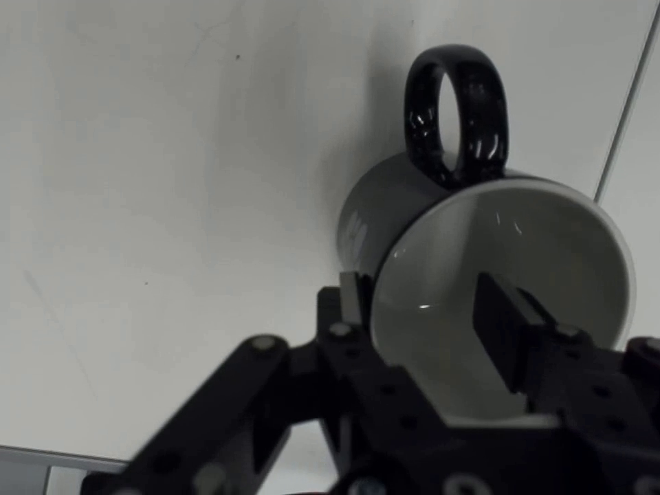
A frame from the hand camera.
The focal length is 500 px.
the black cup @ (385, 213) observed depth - 18 centimeters
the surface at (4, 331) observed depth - 24 centimeters
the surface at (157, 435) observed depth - 9 centimeters
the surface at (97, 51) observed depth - 21 centimeters
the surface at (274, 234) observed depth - 24 centimeters
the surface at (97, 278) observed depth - 24 centimeters
